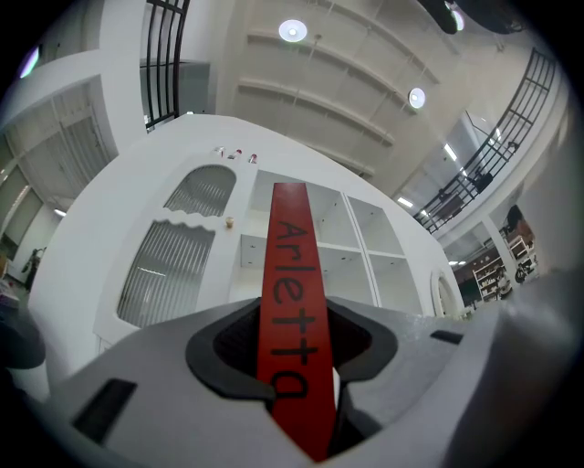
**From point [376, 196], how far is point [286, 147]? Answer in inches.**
46.0 inches

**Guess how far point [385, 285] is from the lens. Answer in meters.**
0.576 meters

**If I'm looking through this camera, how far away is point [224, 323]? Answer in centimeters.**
6.5 centimeters

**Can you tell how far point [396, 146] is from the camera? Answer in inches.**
155.8 inches

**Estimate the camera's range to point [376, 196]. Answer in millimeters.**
1448 millimeters

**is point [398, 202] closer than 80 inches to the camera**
No

